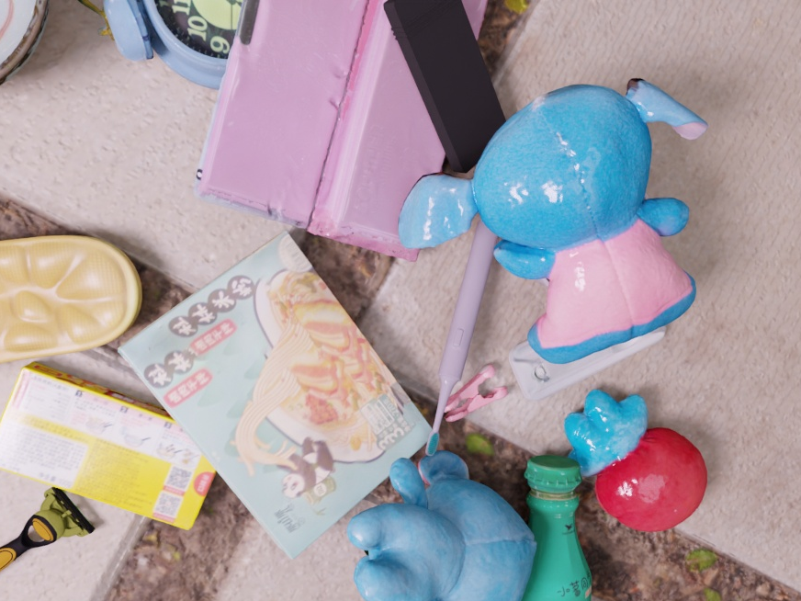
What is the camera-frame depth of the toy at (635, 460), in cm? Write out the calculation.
Edge pixels: (575, 411), (687, 519)
Physical span parallel to the image plane ≈ 12.8 cm
Span in the image = sqrt((687 - 575)^2 + (519 - 411)^2) = 156 px
Focal length ≈ 840 px
Depth = focal length * physical span / span in the image = 840 * 12.8 / 156 = 68.9 cm
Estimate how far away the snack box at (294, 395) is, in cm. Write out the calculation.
Edge pixels: (199, 289), (364, 498)
Physical span parallel to the image plane ≈ 19.6 cm
Span in the image = sqrt((364 - 199)^2 + (498 - 289)^2) = 266 px
Depth = focal length * physical span / span in the image = 840 * 19.6 / 266 = 61.9 cm
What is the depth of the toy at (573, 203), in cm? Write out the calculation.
Edge pixels: (399, 221), (688, 221)
Physical span parallel to the image plane ≈ 20.2 cm
Span in the image = 688 - 399 = 289 px
Depth = focal length * physical span / span in the image = 840 * 20.2 / 289 = 58.7 cm
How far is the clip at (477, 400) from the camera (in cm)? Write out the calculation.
Edge pixels: (444, 419), (507, 387)
Physical span parallel to the image plane ≈ 5.6 cm
Span in the image = sqrt((507 - 444)^2 + (419 - 387)^2) = 71 px
Depth = focal length * physical span / span in the image = 840 * 5.6 / 71 = 66.3 cm
